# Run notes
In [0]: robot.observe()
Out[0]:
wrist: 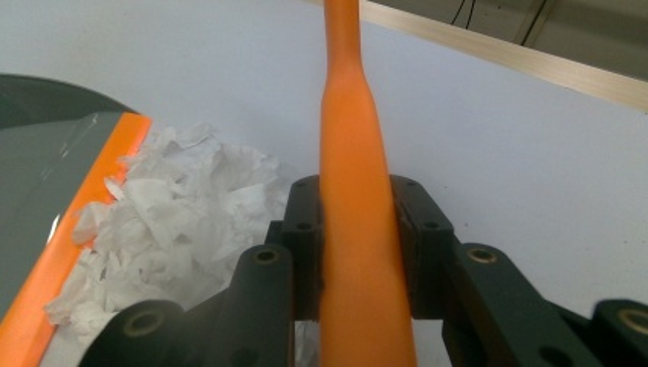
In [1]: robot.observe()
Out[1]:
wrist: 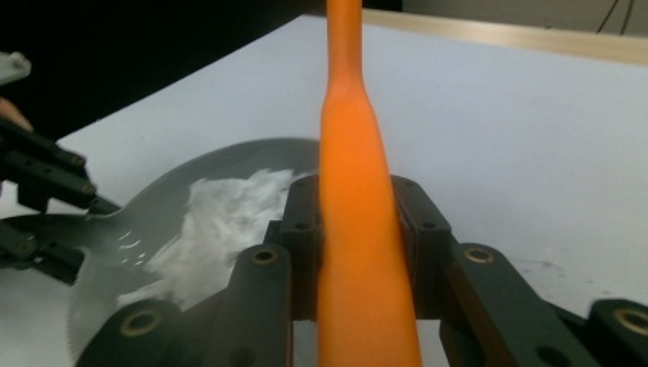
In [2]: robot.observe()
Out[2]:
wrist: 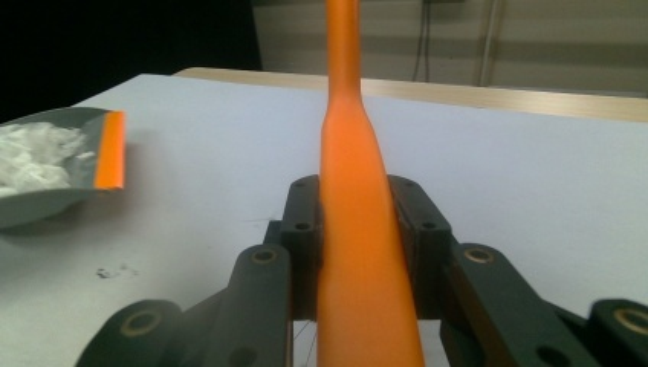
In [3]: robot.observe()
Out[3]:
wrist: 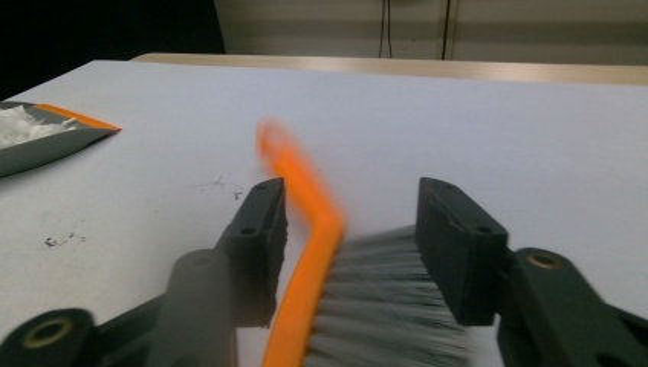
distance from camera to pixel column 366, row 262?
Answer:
Estimated at 182 mm.
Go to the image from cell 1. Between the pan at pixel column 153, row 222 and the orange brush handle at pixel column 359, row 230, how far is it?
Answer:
About 168 mm.
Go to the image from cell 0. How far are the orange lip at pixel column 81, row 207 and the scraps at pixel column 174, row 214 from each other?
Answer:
That's roughly 49 mm.
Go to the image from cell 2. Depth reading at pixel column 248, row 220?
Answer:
That's 243 mm.
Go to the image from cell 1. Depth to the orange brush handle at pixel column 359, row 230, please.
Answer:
Somewhere near 86 mm.
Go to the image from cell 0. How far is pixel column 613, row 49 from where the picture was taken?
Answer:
Pixel column 613, row 49 sits about 1089 mm away.
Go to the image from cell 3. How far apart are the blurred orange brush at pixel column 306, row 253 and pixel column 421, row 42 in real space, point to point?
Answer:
Looks like 1377 mm.
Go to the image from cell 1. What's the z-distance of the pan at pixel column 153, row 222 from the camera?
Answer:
Estimated at 207 mm.
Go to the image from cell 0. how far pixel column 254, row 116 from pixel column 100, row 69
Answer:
Looks like 139 mm.
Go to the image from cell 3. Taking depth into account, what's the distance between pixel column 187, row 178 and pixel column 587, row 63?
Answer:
I'd say 1480 mm.
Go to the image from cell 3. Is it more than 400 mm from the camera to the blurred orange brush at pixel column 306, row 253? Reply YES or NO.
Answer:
NO
